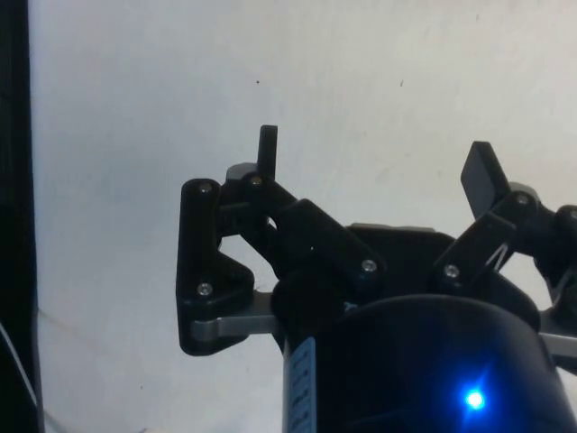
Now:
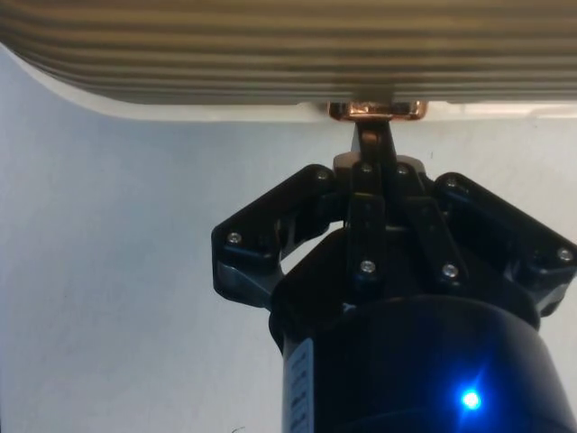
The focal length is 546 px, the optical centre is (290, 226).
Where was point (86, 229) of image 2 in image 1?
[129, 79]
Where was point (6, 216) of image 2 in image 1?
[52, 60]
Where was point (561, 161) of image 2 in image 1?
out of view
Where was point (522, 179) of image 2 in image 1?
[561, 52]
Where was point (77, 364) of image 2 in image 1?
[116, 216]
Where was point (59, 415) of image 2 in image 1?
[95, 265]
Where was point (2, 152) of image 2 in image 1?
out of view
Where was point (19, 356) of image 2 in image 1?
[60, 205]
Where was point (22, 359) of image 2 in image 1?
[62, 208]
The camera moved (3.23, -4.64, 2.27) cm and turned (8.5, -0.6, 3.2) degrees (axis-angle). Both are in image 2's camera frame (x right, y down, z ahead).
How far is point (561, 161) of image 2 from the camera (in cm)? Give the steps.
Match in image 1: out of view, so can't triangulate
Estimated depth ~ 41.3 cm
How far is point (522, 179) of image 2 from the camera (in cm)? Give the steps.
Match in image 1: (561, 52)
Lens distortion: small
With the camera's turn undone = (561, 52) rotated by (-8.5, 0.6, -3.2) degrees = (550, 123)
Parallax in y = 123 - 179 = -56 px
Pixels from centre = 123 - 226 = -103 px
Depth = (focal length * move down - pixels from centre * move ahead) / parallax = (546 * (-4.64) - (-103) * 2.27) / (-56) = (-2533.44 - (-233.81)) / (-56) = -2299.63 / (-56) = 41.1 cm
